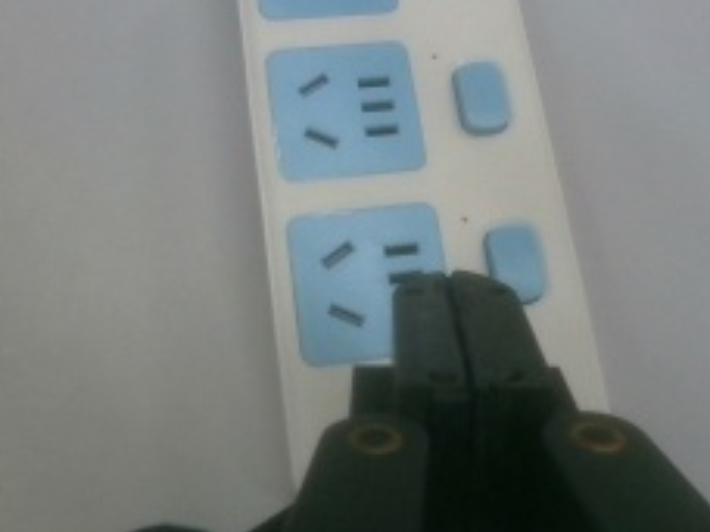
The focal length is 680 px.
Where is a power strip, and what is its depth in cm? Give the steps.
Pixel: (415, 141)
Edges: (263, 194), (553, 157)
Size in the image = √((553 - 263)² + (194 - 157)²) = 292 px
Actual size ≈ 7.0 cm
Distance from the camera = focal length × actual size / size in the image = 680 × 7.0 / 292 = 16.3 cm
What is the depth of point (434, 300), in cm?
10.8
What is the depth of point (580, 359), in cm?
15.3
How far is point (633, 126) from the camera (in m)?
0.203
